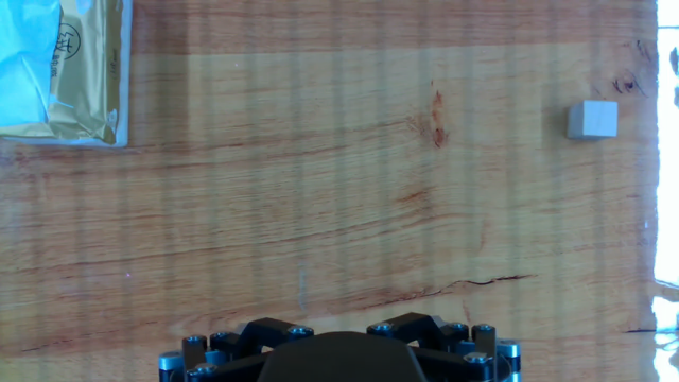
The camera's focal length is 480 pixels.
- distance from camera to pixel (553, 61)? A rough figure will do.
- ~44 centimeters.
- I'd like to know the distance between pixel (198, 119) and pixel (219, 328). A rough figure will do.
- ~19 centimeters.
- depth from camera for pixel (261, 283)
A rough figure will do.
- ~44 centimeters.
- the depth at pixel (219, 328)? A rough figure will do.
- ~43 centimeters.
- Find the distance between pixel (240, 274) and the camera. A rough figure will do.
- ~43 centimeters.
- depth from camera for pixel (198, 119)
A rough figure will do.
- ~43 centimeters.
